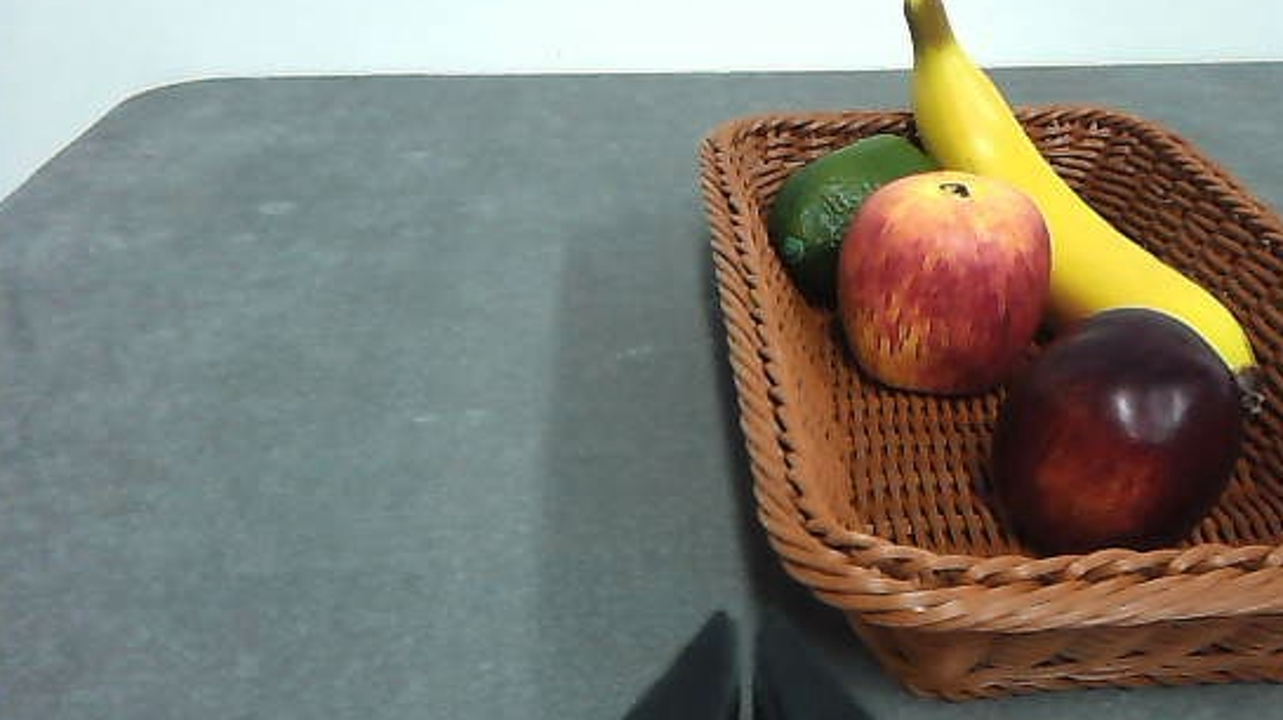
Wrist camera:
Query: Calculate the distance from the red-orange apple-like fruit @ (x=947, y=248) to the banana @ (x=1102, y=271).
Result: 0.067 metres
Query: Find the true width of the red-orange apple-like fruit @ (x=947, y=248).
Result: 0.067 metres
